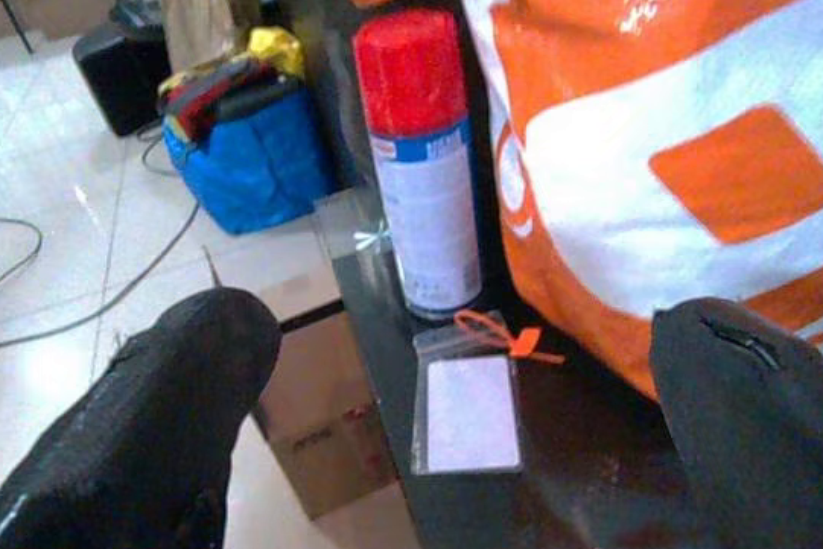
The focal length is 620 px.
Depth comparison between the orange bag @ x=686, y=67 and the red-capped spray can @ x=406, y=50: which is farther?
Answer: the red-capped spray can
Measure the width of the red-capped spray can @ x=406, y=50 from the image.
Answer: 57 mm
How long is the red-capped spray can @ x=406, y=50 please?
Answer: 199 mm
